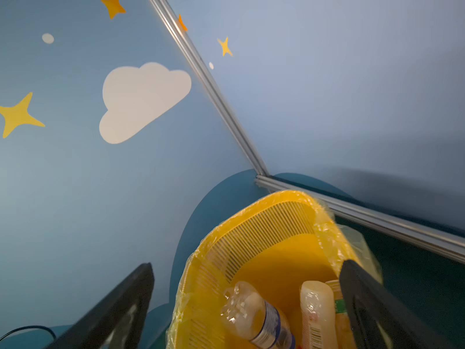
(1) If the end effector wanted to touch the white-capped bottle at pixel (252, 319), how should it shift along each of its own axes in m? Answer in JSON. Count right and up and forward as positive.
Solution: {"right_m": 0.020, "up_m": -0.259, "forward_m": 0.108}
